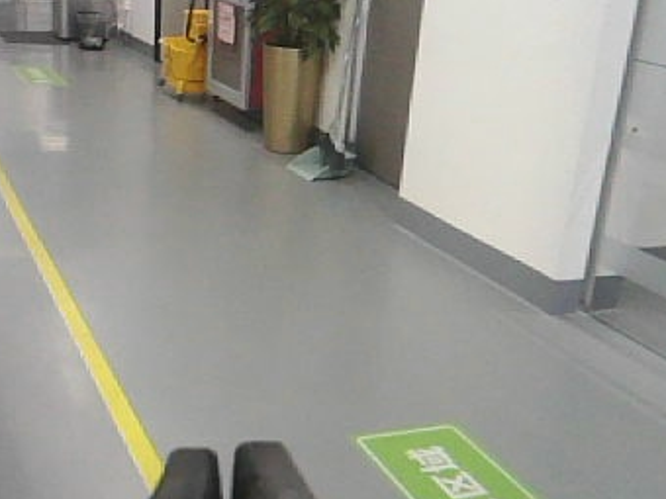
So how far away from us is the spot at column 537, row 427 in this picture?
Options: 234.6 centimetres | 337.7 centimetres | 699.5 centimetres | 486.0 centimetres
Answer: 234.6 centimetres
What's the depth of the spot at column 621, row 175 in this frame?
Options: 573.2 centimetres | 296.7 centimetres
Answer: 296.7 centimetres
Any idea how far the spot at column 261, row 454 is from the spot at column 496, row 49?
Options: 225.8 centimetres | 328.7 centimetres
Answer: 328.7 centimetres
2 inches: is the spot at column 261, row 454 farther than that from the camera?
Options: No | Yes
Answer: Yes
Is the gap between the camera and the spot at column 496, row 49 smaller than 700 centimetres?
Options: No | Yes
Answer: Yes
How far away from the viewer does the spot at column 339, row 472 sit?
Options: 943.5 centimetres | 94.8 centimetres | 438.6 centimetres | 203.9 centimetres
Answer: 203.9 centimetres
